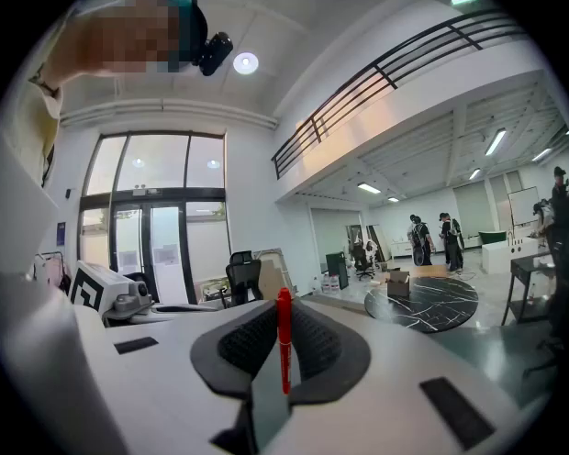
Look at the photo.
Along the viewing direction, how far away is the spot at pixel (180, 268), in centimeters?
250.0 centimeters.

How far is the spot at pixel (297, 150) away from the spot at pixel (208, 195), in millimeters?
2374 millimeters.

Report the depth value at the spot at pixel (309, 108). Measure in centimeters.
266.6 centimeters.

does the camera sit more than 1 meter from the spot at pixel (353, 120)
Yep.

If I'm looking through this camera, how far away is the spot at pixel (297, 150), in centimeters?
303.4 centimeters.

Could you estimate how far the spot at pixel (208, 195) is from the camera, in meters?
3.055 meters.

